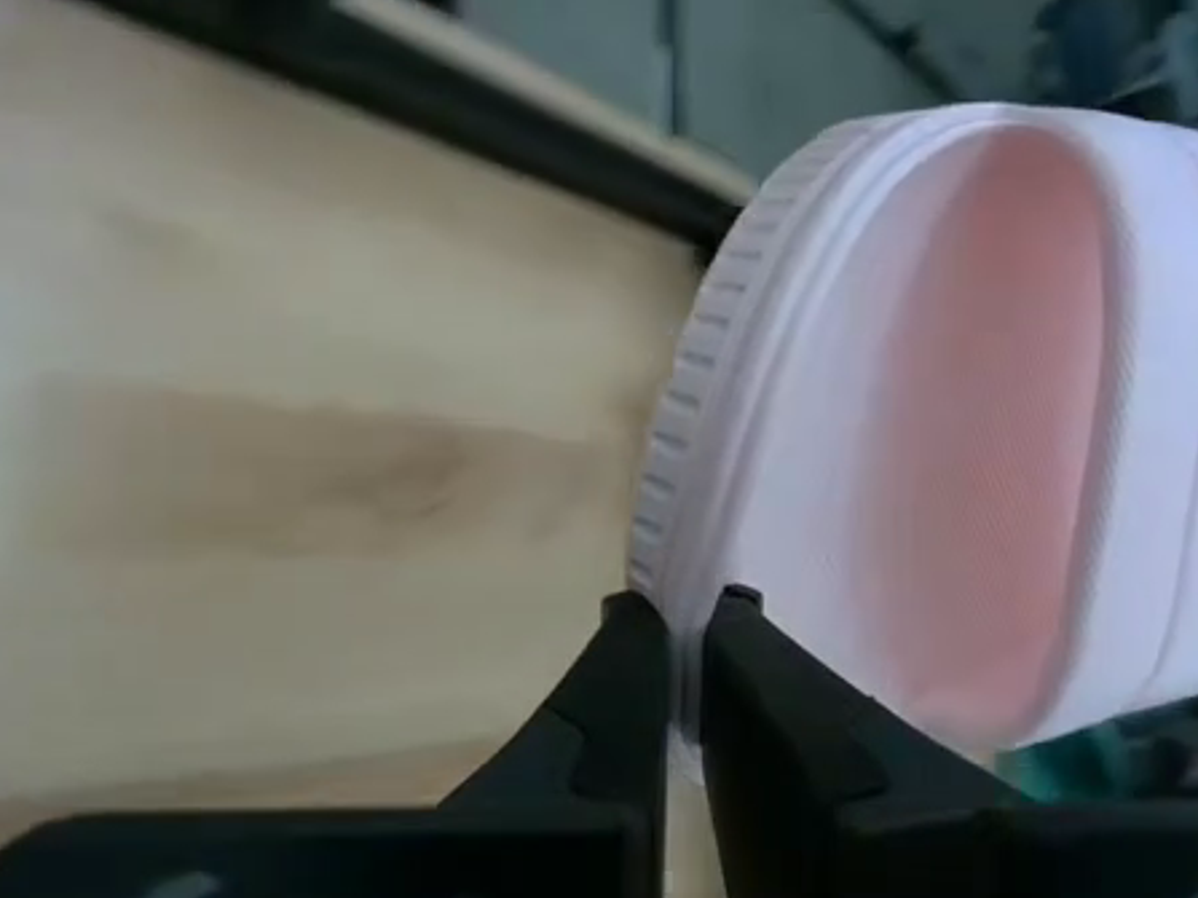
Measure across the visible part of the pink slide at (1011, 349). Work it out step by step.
True span: about 8.8 cm
Opposite edges: (993, 749), (1022, 109)
Span in the image = sqrt((1022 - 993)^2 + (749 - 109)^2) = 641 px
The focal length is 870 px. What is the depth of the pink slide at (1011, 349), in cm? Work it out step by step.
Depth = focal length * true span / span in the image = 870 * 8.8 / 641 = 11.9 cm
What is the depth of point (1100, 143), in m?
0.11
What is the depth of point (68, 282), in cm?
21.2
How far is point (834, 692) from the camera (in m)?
0.08
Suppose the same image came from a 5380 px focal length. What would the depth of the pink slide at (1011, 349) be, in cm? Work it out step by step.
Depth = focal length * true span / span in the image = 5380 * 8.8 / 641 = 73.9 cm
